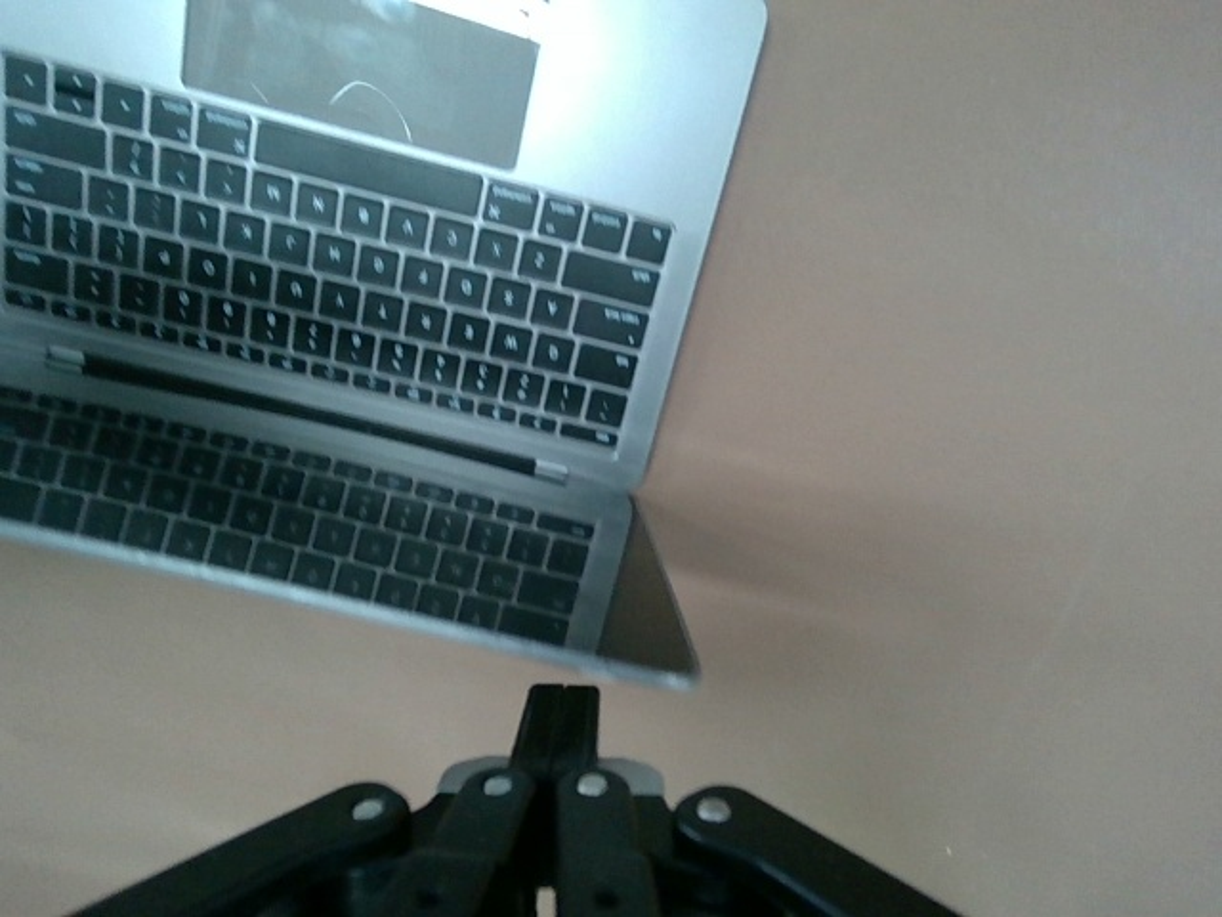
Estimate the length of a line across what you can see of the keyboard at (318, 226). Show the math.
True size ≈ 10.0 cm
Opposite edges: (282, 370), (340, 140)
Size in the image = sqrt((340 - 282)^2 + (370 - 140)^2) = 237 px
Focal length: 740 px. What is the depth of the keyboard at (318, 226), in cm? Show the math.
Depth = focal length * true size / size in the image = 740 * 10.0 / 237 = 31.2 cm
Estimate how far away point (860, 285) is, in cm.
32.5
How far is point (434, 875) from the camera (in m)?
0.090
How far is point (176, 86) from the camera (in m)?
0.293
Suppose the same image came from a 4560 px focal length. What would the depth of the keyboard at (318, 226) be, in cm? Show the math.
Depth = focal length * true size / size in the image = 4560 * 10.0 / 237 = 192.4 cm
